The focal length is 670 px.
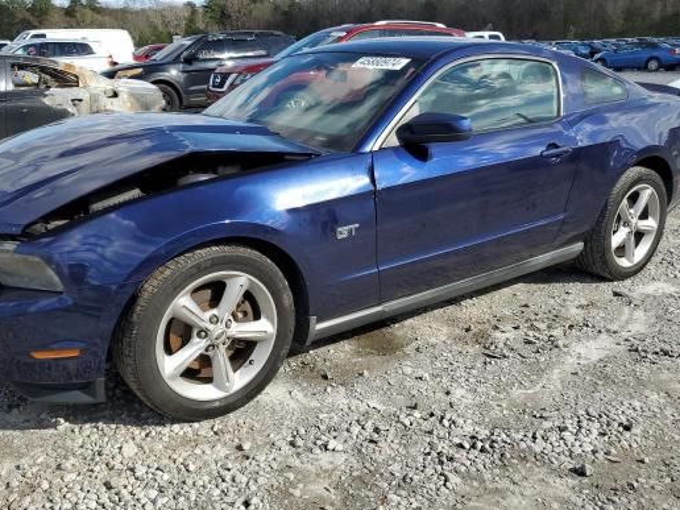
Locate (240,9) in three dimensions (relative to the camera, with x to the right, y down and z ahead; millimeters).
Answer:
(-10240, -25213, 68531)

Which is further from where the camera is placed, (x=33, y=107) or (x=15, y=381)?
(x=33, y=107)

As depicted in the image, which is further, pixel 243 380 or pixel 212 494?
pixel 243 380

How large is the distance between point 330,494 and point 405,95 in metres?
1.90

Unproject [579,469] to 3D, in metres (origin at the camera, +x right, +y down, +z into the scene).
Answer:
(0.92, 0.83, 2.63)

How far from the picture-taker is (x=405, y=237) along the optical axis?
10.6ft

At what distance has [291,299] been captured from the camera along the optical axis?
2.94 m

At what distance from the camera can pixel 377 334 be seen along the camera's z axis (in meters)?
3.75

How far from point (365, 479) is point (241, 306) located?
89 cm

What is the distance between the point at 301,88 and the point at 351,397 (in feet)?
5.63

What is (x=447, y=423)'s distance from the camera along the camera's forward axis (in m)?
2.92

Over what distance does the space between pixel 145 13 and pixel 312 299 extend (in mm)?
73776

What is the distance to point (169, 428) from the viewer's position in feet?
9.21

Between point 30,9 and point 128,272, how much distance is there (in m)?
64.4

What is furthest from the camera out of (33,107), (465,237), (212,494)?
(33,107)

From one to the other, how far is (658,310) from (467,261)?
1.43 m

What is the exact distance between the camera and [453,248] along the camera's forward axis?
3477mm

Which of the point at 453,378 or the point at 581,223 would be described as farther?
the point at 581,223

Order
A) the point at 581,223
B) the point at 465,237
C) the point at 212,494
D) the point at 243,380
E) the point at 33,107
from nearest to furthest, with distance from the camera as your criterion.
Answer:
the point at 212,494 → the point at 243,380 → the point at 465,237 → the point at 581,223 → the point at 33,107

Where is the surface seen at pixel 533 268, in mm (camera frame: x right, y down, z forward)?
(1136, 77, 4013)

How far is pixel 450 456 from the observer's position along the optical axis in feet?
8.85

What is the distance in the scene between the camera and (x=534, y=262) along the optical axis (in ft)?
13.1

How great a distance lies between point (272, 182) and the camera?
9.33ft
